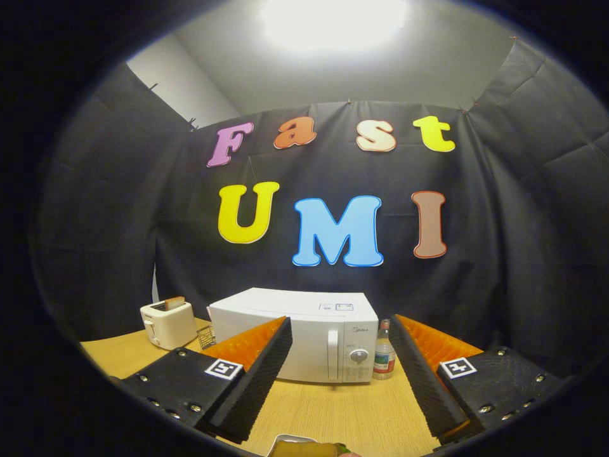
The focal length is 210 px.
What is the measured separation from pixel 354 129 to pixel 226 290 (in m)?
1.043

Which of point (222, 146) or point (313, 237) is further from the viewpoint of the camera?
point (222, 146)

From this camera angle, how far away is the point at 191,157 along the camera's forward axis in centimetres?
109.4

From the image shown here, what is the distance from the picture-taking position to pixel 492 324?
0.464 metres

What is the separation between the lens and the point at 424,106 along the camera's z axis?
83.4 cm

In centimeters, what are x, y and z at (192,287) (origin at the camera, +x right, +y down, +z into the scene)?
(-56.7, 31.4, 88.3)

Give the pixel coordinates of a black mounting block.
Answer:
(177, 381)

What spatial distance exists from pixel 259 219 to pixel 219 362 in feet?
2.720

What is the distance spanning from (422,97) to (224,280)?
248.1 cm

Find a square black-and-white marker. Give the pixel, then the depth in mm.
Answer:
(223, 369), 68 mm

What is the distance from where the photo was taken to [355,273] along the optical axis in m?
0.738

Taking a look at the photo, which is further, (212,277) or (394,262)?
(212,277)

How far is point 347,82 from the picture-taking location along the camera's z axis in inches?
65.69

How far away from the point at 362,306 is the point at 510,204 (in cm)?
70.6

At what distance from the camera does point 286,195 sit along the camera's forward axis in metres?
0.885

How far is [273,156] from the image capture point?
3.156 ft

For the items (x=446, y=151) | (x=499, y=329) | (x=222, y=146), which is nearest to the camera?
(x=499, y=329)

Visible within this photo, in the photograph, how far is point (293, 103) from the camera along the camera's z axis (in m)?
2.116

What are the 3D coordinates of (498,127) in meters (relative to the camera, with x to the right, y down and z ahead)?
(0.820, -0.552, 0.504)
